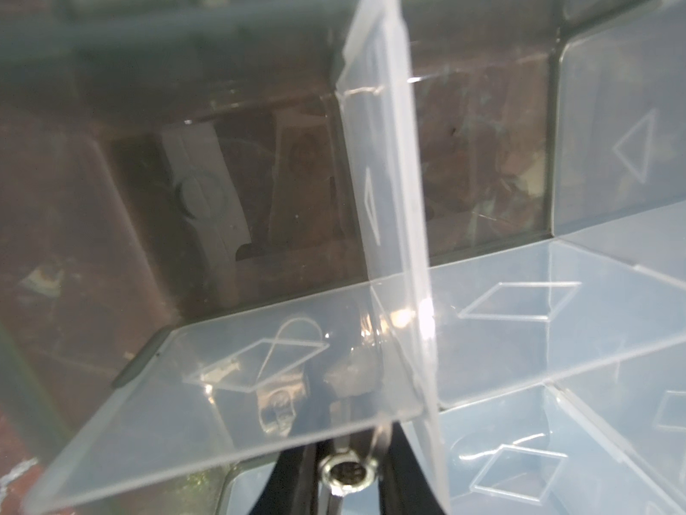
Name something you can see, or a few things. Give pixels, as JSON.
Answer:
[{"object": "translucent divider", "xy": [254, 401]}, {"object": "silver nut", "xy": [347, 473]}]

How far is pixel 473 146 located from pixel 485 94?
1.5 centimetres

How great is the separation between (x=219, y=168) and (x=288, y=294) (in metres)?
0.043

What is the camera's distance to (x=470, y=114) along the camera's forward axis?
9.3 cm

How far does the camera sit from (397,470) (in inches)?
2.58

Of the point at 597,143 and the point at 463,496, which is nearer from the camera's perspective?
the point at 597,143

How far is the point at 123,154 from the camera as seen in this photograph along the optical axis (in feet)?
0.280

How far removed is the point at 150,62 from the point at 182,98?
0.010 metres

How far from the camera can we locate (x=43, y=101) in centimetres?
7.9

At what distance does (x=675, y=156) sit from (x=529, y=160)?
0.062 metres

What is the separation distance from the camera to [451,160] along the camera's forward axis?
0.096 metres

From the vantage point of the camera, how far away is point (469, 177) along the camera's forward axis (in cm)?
9.9

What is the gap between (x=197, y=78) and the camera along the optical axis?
79 millimetres

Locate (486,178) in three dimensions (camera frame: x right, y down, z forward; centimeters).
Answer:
(5.1, -2.6, 10.0)

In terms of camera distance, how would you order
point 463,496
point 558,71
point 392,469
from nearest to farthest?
1. point 392,469
2. point 558,71
3. point 463,496

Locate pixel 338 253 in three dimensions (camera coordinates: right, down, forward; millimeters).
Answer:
(-1, -1, 100)

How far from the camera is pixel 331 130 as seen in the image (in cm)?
8.8
